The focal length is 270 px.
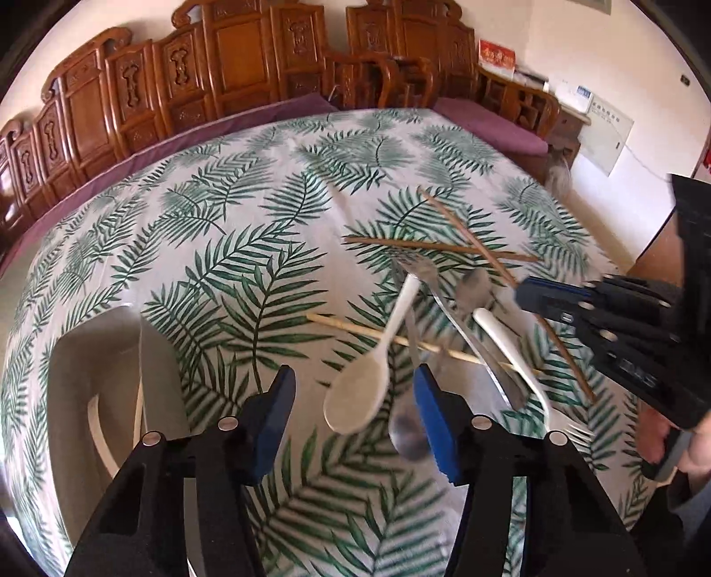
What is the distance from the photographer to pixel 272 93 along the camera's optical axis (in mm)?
823

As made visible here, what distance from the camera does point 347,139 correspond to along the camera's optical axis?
1.274ft

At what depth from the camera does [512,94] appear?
0.834 m

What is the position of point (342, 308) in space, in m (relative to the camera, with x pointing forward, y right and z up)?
(0.212, -0.010, -0.005)

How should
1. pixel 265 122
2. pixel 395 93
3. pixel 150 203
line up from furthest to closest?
pixel 265 122
pixel 395 93
pixel 150 203

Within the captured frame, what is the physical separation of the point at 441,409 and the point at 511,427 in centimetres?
12.1

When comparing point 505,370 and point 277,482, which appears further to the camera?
point 505,370

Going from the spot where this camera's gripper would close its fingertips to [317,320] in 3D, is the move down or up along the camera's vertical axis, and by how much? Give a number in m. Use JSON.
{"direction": "up", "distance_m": 0.021}

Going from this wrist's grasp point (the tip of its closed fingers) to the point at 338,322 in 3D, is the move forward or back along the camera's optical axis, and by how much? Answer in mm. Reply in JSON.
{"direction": "forward", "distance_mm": 71}

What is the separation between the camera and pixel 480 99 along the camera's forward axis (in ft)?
3.367

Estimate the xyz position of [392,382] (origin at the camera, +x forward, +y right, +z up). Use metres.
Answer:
(0.180, 0.026, -0.055)

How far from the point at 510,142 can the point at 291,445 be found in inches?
41.34

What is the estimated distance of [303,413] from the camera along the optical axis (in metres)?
0.166

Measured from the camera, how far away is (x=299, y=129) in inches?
16.20

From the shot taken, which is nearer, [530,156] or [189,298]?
[189,298]

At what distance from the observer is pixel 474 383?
0.180m

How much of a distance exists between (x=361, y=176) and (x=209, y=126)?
842 mm

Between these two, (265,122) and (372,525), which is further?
(265,122)

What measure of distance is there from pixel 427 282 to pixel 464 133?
17.32 inches

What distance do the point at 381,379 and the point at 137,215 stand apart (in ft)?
1.275

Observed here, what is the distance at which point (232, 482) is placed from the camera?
0.054 meters

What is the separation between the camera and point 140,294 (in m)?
0.212

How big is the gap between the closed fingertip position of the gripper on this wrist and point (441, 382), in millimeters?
82

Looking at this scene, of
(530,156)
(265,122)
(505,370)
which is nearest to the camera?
(505,370)

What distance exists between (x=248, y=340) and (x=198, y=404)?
62mm

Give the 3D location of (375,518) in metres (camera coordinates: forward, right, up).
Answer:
(0.129, 0.012, -0.133)

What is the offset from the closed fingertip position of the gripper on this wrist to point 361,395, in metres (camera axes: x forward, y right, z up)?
(0.028, 0.004, -0.021)
